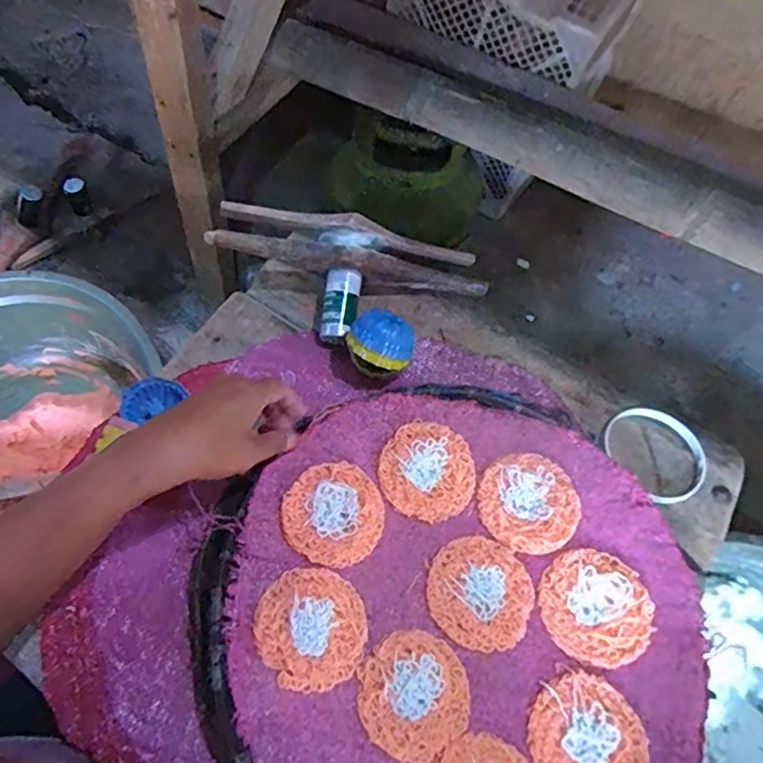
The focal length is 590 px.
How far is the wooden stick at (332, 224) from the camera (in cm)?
59.8
